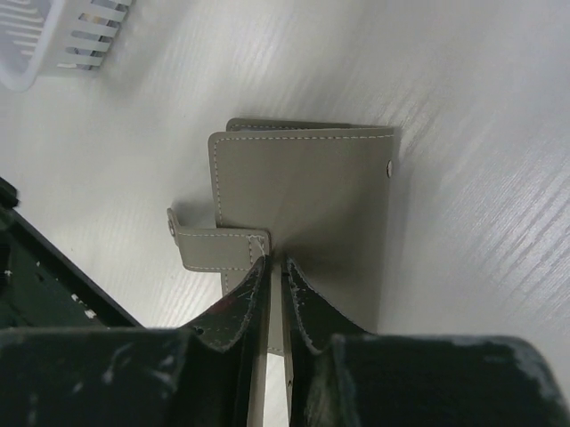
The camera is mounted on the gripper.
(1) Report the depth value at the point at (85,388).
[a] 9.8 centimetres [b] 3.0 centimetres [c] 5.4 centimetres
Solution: b
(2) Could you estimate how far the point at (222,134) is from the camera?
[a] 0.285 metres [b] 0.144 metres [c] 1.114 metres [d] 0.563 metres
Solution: b
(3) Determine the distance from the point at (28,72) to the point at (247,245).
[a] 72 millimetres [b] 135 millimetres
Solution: b
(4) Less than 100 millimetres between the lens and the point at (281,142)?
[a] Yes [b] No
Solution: b
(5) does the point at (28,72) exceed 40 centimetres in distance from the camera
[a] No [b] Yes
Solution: a
